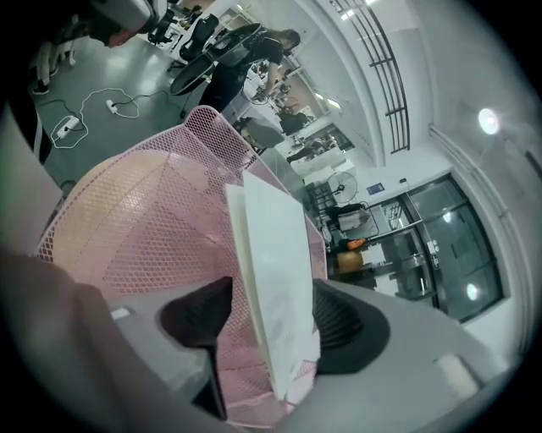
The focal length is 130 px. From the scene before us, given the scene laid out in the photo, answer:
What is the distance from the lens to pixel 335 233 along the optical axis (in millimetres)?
3616

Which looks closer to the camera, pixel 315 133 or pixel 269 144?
pixel 269 144

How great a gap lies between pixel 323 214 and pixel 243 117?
3.37 metres

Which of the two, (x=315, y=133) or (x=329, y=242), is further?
(x=315, y=133)

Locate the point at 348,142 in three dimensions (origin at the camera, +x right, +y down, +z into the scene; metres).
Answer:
(3.219, -3.149, 4.539)

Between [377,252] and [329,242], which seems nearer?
[377,252]

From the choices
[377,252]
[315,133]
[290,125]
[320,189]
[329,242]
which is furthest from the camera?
[315,133]

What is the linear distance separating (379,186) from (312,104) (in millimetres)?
5590

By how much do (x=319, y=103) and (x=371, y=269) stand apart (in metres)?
7.52

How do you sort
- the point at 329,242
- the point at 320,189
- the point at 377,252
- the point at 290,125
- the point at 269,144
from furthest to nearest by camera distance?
the point at 320,189 > the point at 329,242 > the point at 377,252 > the point at 290,125 > the point at 269,144

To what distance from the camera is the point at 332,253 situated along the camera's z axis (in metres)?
3.33

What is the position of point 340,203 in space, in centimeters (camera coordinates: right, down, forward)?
(174.8, -32.6, 310.3)

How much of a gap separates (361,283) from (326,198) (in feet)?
8.17

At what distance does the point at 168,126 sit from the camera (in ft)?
2.94

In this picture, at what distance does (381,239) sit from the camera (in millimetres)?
2590

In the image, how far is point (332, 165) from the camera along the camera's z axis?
3.86 meters

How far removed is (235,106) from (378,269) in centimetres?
398.8

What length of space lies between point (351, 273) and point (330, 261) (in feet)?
2.13

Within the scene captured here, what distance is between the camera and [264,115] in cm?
117.6

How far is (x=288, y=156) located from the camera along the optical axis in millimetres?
4385

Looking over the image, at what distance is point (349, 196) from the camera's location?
289.9 centimetres

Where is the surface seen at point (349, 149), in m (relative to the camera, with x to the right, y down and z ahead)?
(3.088, -2.713, 4.374)

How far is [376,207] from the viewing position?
3.00 meters
